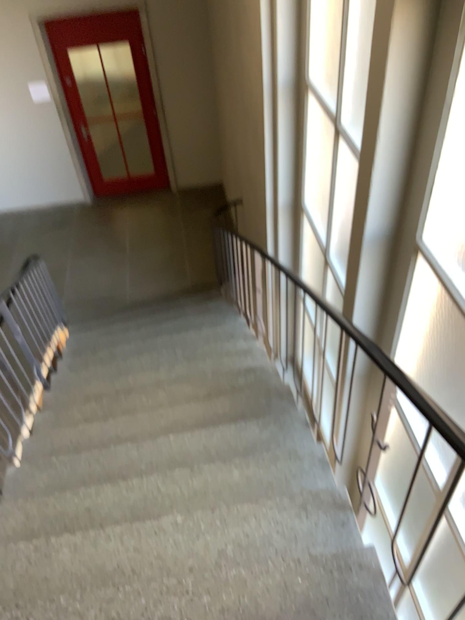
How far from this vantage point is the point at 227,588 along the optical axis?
177cm

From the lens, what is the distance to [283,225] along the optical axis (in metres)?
3.90

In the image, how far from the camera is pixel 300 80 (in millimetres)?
3238

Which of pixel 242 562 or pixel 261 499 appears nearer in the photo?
pixel 242 562

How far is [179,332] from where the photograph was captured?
462 cm

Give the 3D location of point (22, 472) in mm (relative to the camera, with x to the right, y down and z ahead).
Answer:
(-1096, 883, 2713)

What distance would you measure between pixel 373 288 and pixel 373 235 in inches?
11.8

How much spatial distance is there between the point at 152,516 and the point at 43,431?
1166 mm

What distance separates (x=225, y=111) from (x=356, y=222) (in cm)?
322

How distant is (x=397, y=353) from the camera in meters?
2.49

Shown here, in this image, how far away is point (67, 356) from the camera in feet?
14.5

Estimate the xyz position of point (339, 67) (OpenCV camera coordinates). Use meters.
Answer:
(0.65, -1.43, 3.14)

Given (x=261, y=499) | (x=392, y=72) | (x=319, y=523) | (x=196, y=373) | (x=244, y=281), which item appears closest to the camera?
(x=392, y=72)

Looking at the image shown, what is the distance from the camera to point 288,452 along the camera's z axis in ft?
8.51

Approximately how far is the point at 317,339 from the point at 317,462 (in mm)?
599

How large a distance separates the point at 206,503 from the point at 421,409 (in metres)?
1.21

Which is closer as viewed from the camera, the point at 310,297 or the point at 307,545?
the point at 307,545

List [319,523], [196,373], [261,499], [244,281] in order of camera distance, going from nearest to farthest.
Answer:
[319,523] → [261,499] → [196,373] → [244,281]

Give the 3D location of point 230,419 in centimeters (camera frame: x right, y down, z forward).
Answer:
(-1, 67, 300)

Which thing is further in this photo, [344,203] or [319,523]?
[344,203]

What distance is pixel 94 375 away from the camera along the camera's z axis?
3.90 meters

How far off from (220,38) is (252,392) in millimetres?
3074

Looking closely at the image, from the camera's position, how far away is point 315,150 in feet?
11.3
